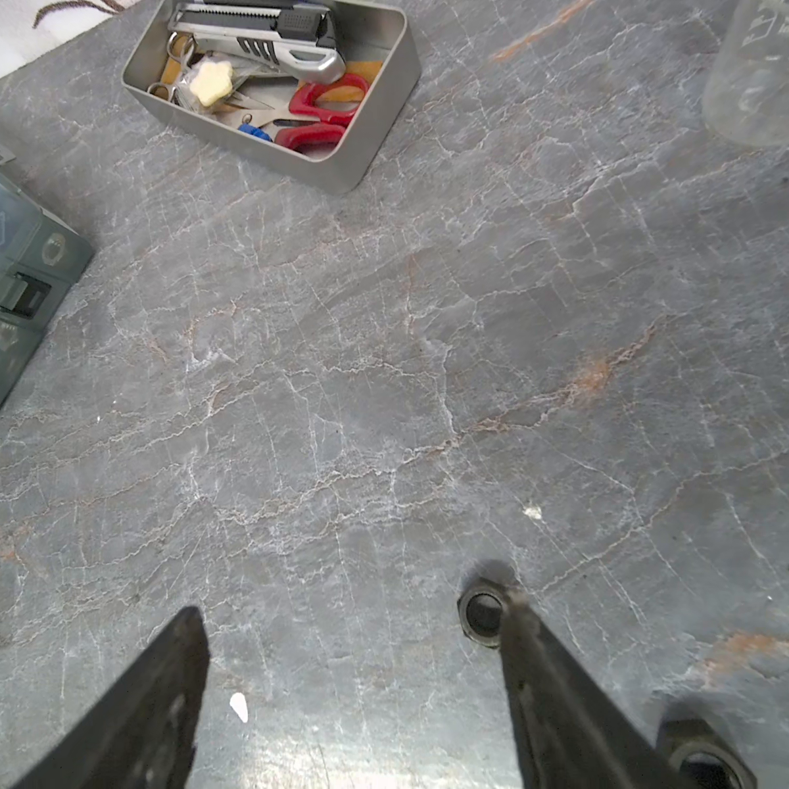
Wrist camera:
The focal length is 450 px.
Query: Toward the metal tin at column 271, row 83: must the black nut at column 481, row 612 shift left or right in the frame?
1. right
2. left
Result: 2. left
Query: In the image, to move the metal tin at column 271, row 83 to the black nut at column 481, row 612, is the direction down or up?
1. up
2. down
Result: 2. down
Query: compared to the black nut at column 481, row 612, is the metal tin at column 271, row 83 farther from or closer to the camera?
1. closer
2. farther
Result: 2. farther
